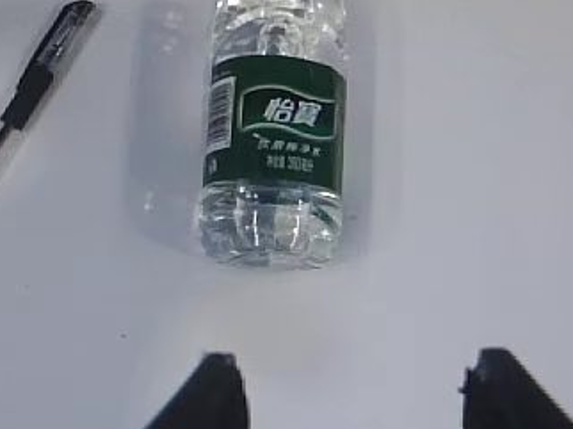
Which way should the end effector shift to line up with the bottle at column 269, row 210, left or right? left
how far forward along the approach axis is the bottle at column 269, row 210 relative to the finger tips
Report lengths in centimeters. approximately 21.9cm
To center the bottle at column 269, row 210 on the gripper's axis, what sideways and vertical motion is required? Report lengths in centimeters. 3.0cm to the left / 7.8cm down
